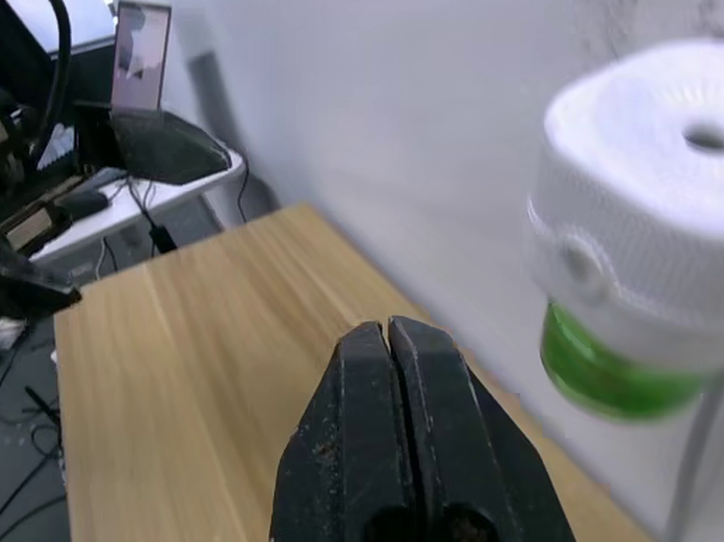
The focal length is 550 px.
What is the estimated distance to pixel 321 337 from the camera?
18.11 inches

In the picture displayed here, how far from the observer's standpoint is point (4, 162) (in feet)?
0.608

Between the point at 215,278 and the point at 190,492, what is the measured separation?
0.798ft

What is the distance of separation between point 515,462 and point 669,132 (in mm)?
77

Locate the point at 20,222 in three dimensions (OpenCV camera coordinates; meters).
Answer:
(-0.123, -0.017, 0.192)

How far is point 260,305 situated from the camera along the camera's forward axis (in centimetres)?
50.7

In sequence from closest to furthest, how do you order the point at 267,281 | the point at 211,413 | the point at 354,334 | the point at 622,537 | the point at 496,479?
the point at 496,479, the point at 354,334, the point at 622,537, the point at 211,413, the point at 267,281

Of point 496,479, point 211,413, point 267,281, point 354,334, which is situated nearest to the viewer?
point 496,479

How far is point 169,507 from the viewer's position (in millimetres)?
352

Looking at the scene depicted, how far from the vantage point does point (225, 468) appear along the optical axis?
1.213 feet

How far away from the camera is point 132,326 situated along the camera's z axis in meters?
0.511

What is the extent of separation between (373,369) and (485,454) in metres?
0.019

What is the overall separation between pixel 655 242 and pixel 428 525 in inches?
2.68

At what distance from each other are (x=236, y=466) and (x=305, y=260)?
238 mm

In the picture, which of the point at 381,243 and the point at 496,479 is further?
the point at 381,243

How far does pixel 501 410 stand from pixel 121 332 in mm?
502

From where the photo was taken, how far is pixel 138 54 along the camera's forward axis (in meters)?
0.854

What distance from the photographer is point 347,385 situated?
7.2 cm

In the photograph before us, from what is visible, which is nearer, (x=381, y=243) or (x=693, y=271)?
(x=693, y=271)

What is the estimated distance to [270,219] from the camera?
25.10 inches

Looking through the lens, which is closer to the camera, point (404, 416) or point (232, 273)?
point (404, 416)

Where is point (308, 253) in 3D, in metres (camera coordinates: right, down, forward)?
(-0.056, -0.017, 0.565)

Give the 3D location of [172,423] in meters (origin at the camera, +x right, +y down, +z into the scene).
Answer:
(-0.145, 0.117, 0.410)
